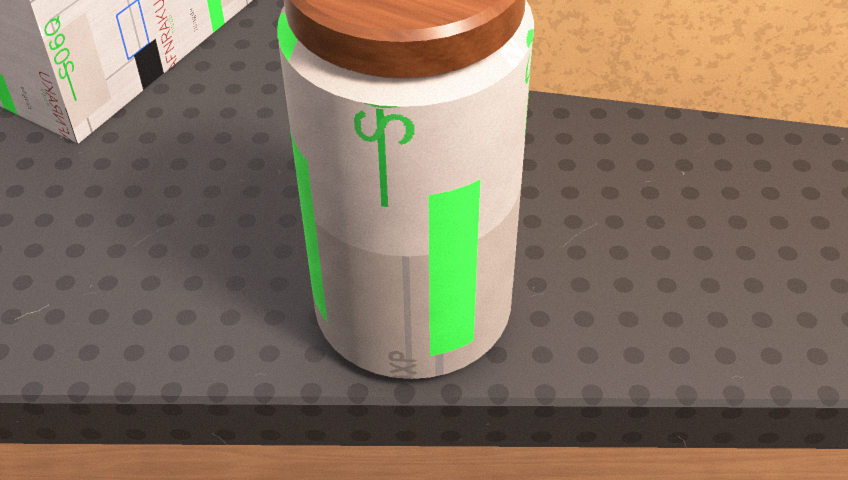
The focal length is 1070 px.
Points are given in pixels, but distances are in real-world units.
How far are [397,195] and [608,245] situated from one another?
136mm

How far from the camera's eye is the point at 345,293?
13.17 inches

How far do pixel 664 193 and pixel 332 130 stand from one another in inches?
7.25

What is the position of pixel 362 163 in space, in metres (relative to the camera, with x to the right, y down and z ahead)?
(-0.016, -0.020, 0.286)

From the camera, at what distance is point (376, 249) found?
12.25 inches

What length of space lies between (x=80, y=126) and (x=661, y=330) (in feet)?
0.811

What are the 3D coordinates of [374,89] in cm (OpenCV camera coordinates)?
(-1.2, -3.8, 26.9)

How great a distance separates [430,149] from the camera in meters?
0.281

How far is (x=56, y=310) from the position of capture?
0.386m

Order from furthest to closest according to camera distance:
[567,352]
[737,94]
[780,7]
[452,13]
[737,94] > [780,7] > [567,352] > [452,13]

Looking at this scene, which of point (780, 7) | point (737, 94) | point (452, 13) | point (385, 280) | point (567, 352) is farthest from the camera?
point (737, 94)

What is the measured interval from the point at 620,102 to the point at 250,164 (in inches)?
6.28

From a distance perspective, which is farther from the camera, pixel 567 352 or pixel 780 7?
pixel 780 7

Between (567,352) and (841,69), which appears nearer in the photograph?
(567,352)

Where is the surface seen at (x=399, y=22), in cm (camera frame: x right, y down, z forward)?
(-0.6, -5.3, 25.9)

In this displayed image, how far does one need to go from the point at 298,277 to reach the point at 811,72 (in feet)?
0.726

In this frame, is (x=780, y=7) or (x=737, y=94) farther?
(x=737, y=94)

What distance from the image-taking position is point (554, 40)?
1.456 ft

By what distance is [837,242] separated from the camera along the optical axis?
40.5 centimetres

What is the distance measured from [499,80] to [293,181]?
17.0cm

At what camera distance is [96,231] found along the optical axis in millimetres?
412

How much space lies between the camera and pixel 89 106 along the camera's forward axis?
17.37 inches

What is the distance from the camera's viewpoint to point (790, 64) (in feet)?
1.411
